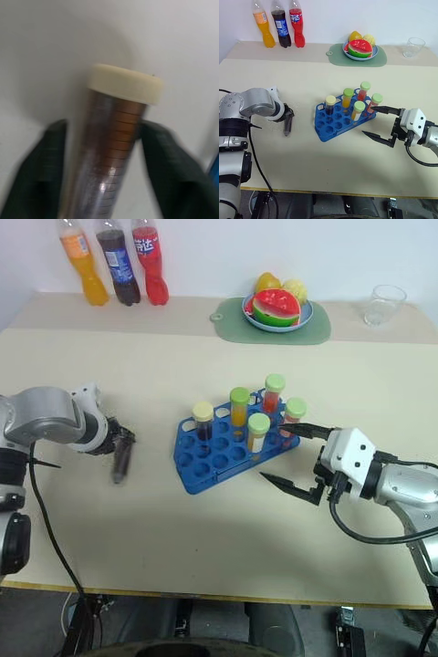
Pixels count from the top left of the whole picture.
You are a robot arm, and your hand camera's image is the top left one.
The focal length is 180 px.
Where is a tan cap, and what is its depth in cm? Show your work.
Pixel: (126, 84)
Edge pixels: (121, 98), (128, 69)
Size in the image = sqrt((128 - 121)**2 + (98 - 69)**2) = 30 px
True size ~ 1.3 cm
Distance = focal length * true size / size in the image = 180 * 1.3 / 30 = 7.8 cm
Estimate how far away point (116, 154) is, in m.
0.090
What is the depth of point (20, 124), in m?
0.105
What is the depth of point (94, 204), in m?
0.099
